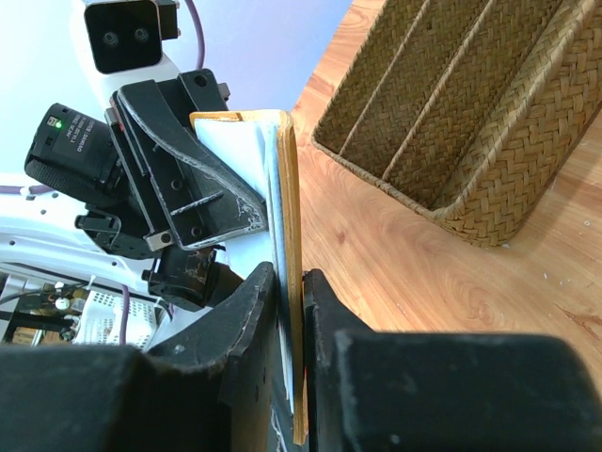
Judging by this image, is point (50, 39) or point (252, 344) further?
point (50, 39)

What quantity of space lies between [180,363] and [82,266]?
0.48 m

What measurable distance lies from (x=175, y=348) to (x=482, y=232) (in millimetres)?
242

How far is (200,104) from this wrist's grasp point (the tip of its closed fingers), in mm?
136

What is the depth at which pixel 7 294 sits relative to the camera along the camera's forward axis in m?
0.79

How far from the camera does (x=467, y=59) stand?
0.998ft

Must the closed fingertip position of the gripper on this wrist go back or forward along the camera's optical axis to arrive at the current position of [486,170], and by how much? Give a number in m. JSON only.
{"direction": "forward", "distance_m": 0.096}

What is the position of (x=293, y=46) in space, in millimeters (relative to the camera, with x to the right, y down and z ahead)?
(-12, -325, 729)

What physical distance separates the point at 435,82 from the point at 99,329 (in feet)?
3.20

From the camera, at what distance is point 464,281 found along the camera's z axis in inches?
11.93

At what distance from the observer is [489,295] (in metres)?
0.28

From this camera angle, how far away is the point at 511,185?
0.26 metres

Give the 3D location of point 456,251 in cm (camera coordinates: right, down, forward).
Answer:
(12.4, 2.1, 31.8)

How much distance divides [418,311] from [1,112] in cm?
70.4

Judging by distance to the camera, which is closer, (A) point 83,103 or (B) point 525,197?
(B) point 525,197

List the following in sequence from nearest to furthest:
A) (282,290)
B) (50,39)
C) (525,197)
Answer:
(282,290)
(525,197)
(50,39)

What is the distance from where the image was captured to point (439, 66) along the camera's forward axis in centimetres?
39.2

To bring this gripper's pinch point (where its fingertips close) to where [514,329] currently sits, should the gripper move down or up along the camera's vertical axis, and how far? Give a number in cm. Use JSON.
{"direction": "down", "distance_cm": 5.0}

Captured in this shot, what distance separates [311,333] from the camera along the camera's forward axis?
0.300ft

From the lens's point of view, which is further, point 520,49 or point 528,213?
point 520,49

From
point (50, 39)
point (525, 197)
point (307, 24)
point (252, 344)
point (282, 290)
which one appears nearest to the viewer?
point (252, 344)

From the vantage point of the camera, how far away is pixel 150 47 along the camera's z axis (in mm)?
250

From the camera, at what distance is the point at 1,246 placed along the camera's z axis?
1.463 feet

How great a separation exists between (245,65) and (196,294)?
0.43 metres

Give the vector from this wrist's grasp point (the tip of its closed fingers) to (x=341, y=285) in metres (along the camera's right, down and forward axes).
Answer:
(0.047, 0.046, 0.278)

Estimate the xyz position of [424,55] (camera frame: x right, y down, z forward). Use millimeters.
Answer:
(119, -164, 383)

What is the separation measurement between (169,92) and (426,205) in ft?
0.74
